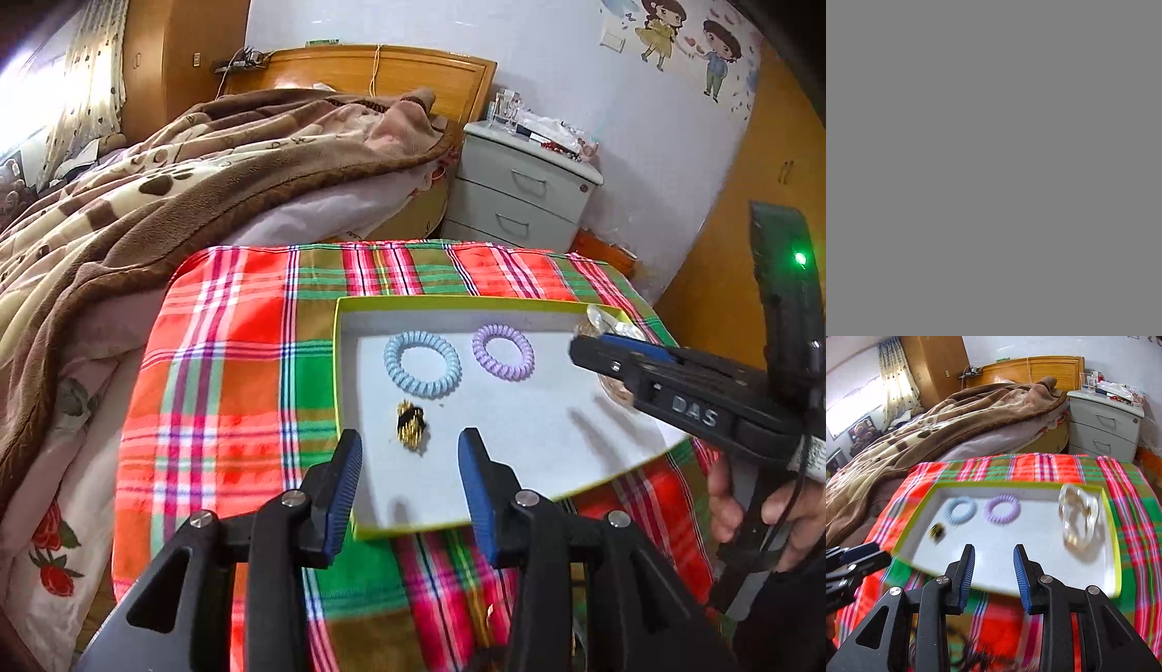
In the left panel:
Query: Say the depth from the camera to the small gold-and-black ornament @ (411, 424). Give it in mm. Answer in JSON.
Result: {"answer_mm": 175}
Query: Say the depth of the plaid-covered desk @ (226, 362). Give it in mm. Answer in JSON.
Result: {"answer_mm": 191}
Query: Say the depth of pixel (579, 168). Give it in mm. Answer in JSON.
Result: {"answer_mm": 649}
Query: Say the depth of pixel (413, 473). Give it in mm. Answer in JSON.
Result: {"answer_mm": 170}
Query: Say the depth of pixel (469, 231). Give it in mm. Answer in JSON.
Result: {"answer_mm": 893}
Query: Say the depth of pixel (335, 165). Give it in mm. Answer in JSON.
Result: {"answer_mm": 465}
